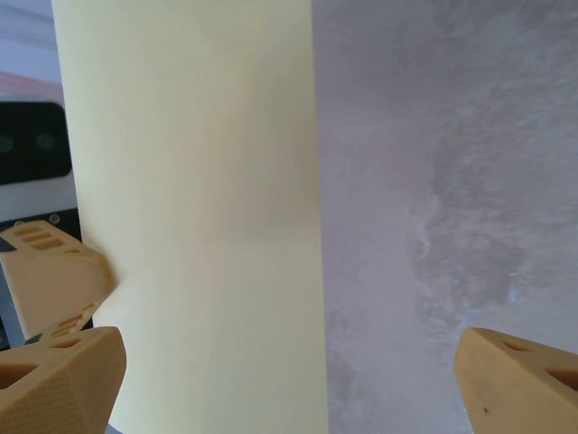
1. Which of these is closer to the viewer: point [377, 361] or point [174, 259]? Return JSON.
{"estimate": "point [174, 259]"}
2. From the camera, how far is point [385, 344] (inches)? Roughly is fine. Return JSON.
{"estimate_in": 12}
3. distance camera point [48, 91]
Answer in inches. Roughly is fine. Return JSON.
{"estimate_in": 23}
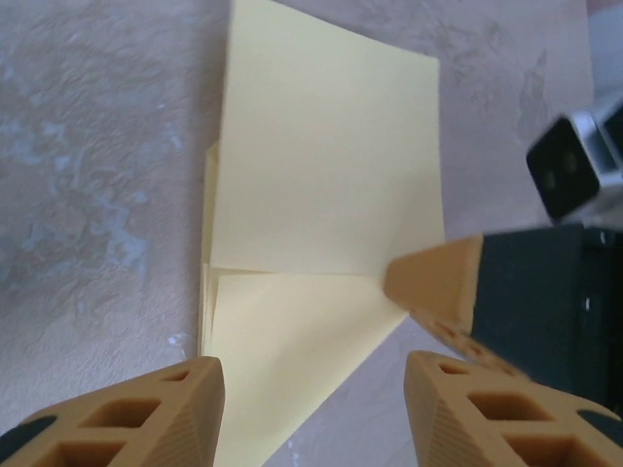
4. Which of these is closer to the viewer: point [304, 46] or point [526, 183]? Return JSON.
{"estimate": "point [304, 46]"}
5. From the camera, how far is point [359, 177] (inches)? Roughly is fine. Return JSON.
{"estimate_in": 7}
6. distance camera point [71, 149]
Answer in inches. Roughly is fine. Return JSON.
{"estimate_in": 5}
